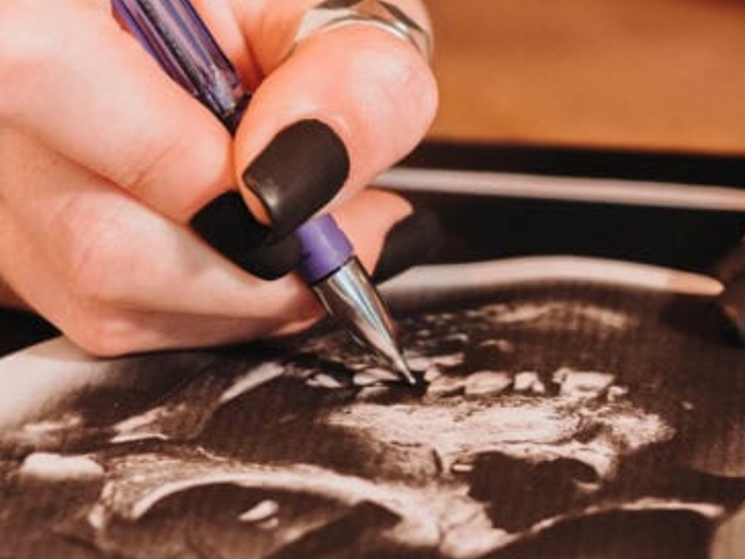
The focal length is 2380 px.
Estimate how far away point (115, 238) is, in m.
0.351
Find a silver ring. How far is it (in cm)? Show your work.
Pixel: (365, 17)
Opposite edges: (305, 13), (428, 33)
Apparent size = sqrt((428 - 305)^2 + (33 - 13)^2) = 125 px
Real size ≈ 1.9 cm
Depth = focal length * real size / apparent size = 2380 * 1.9 / 125 = 36.2 cm
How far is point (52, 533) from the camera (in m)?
0.326
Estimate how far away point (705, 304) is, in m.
0.380
